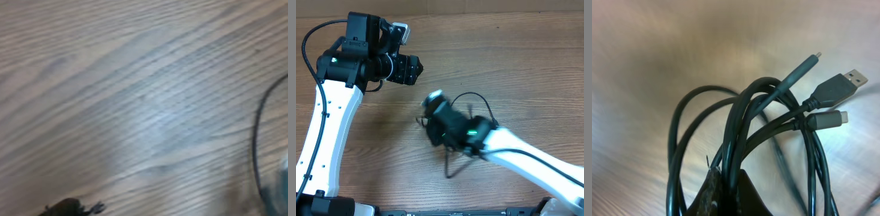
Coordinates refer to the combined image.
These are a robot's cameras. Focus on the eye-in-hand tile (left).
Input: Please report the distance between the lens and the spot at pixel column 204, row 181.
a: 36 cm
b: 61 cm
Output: a
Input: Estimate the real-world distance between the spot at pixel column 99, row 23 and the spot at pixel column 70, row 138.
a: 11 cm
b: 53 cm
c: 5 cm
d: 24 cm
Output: a
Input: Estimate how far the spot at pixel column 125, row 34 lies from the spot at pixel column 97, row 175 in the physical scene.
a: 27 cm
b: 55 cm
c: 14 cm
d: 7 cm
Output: c
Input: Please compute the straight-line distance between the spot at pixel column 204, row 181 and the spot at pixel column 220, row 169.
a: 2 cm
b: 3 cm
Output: a
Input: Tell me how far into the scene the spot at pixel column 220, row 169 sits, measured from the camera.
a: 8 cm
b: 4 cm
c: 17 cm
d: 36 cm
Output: d
